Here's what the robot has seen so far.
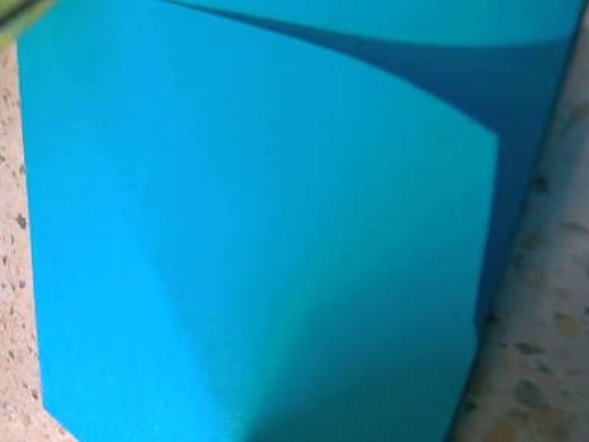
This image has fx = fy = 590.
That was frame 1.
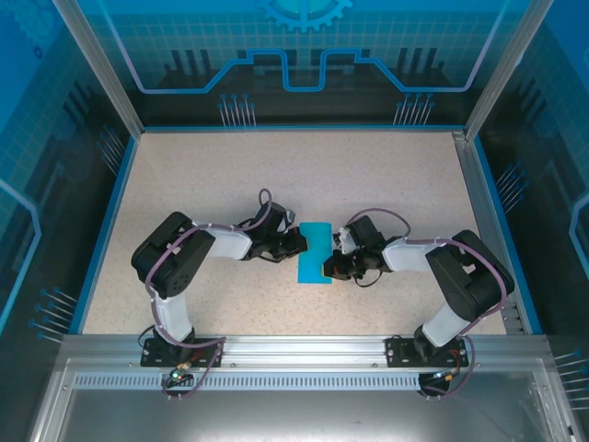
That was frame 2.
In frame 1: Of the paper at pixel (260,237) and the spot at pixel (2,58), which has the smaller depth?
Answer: The paper at pixel (260,237)
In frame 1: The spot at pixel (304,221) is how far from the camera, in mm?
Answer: Around 73 mm
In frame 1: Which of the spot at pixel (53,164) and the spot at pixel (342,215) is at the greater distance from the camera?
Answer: The spot at pixel (53,164)
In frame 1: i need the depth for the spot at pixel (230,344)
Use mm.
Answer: Around 87 mm
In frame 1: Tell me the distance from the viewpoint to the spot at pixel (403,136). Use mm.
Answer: Around 63 mm
